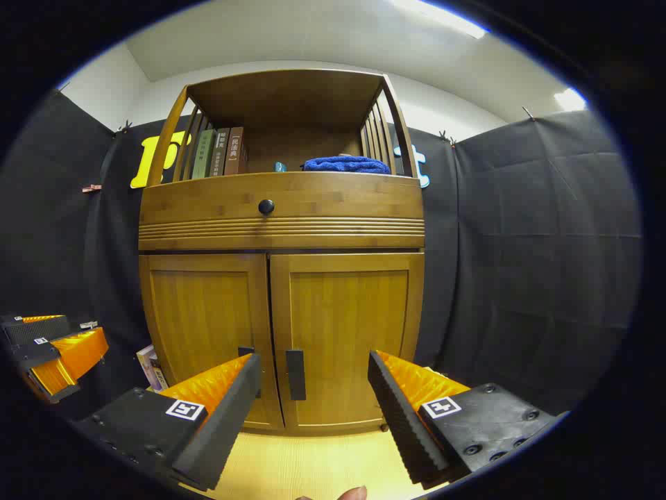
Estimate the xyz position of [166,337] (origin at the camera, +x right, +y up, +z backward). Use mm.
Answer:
(-321, -193, -311)

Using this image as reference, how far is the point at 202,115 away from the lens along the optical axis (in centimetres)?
49.7

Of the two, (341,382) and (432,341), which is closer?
(341,382)

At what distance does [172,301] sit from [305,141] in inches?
29.19

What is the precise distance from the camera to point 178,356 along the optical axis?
31.4 cm

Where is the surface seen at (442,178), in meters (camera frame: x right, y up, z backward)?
(0.641, 0.470, -1.119)

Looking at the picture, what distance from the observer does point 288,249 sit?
352 mm

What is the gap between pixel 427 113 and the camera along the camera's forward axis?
1.164m

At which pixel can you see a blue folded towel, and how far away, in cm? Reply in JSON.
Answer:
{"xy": [345, 164], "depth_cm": 45.9}

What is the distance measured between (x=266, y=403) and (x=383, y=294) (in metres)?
0.355

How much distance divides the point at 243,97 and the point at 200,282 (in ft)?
1.996

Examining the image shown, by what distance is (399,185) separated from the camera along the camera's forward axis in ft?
1.267

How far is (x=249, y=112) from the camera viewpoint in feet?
1.856

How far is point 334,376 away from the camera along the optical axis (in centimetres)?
35.9

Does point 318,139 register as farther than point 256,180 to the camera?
Yes

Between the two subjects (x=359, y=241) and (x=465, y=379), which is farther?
(x=465, y=379)

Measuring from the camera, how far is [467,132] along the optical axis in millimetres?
1232

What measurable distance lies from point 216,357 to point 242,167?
585 millimetres
